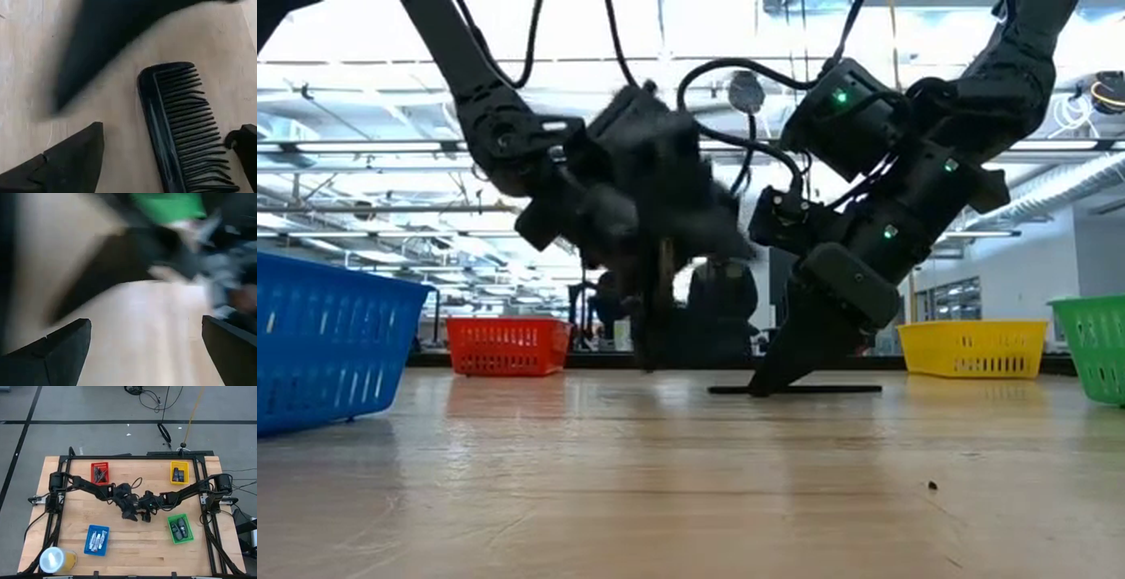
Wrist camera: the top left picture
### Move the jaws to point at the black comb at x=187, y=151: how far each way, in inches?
0.3 to the right; 0.2 down

